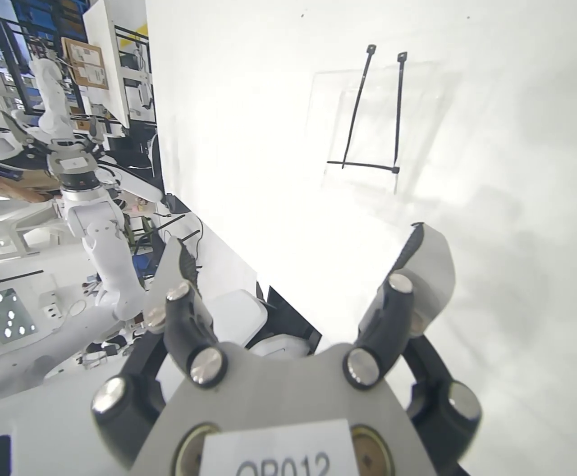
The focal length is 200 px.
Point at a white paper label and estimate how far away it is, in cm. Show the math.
Pixel: (309, 448)
Edges: (203, 447), (353, 447)
Size in pixels = 353 - 203 = 150 px
Actual size ≈ 3.3 cm
Distance = focal length · actual size / size in pixels = 200 · 3.3 / 150 = 4.4 cm
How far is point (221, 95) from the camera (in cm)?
34.0
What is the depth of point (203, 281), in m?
2.848
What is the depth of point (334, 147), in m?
0.216
